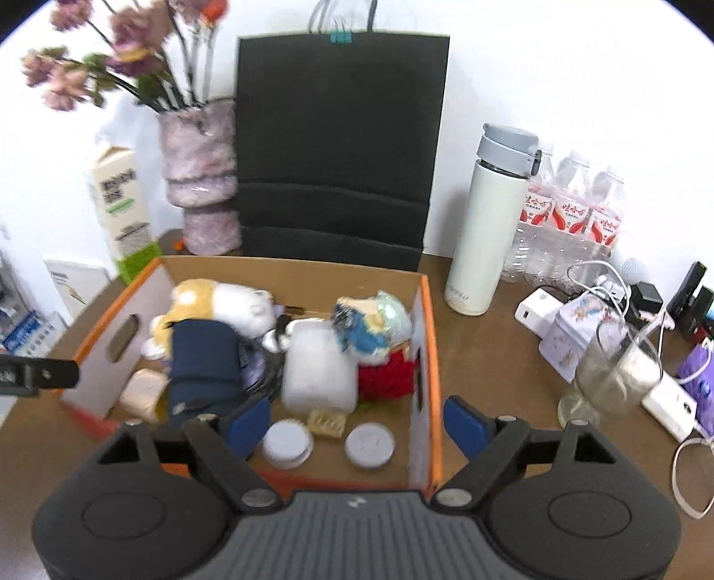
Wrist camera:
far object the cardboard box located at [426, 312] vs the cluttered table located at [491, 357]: cluttered table
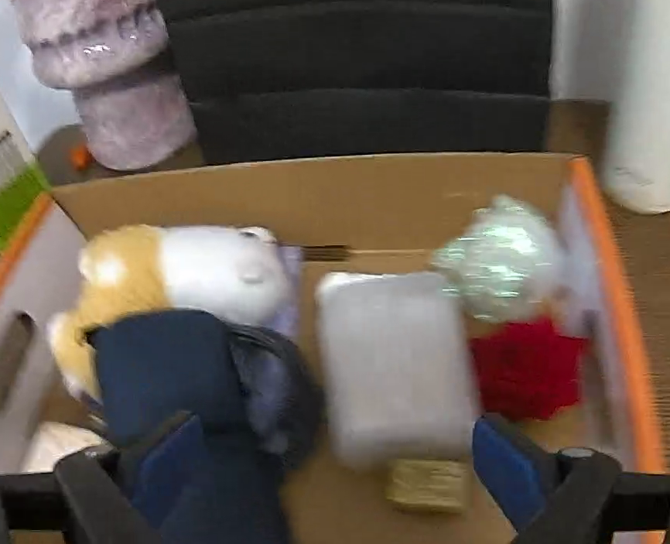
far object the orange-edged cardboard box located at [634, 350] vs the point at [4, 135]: point at [4, 135]
